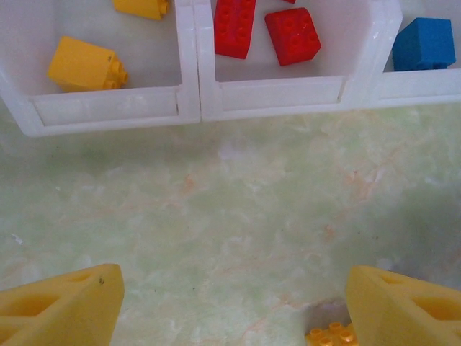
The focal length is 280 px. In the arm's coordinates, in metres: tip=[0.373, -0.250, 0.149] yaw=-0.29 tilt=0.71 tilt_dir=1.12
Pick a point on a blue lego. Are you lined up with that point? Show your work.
Blue lego: at (424, 43)
Going straight down, the gripper lands at: (212, 240)
Error right in the picture ≈ 0.169 m
Error up in the picture ≈ 0.161 m
Picture right, in the arm's axes = (cos(yaw), sin(yaw)) = (cos(-0.29), sin(-0.29)) = (0.958, -0.286)
Picture up, in the arm's axes = (-sin(yaw), cos(yaw)) = (0.286, 0.958)
Move = error right · picture right + error up · picture up = 0.169 · (0.958, -0.286) + 0.161 · (0.286, 0.958) = (0.208, 0.106) m
New position = tip + move = (0.373, -0.250) + (0.208, 0.106) = (0.581, -0.144) m
Distance to move = √(0.208² + 0.106²) = 0.233 m
Lined up (within 0.02 m)? 0.233 ≥ 0.02, so no
